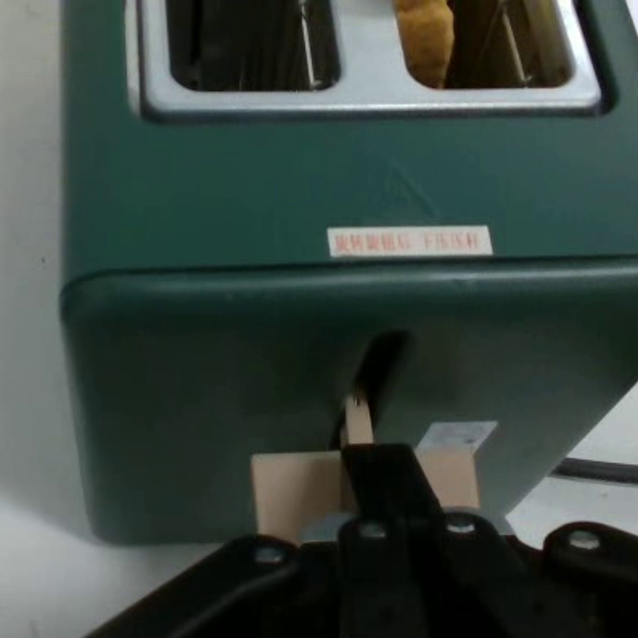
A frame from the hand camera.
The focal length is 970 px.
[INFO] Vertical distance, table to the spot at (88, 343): 145 mm
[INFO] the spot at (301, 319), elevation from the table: 152 mm
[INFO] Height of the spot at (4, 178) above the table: 0 mm
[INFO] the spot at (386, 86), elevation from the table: 159 mm
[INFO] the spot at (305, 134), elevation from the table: 159 mm
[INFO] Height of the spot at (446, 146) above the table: 159 mm
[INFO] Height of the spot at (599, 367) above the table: 129 mm
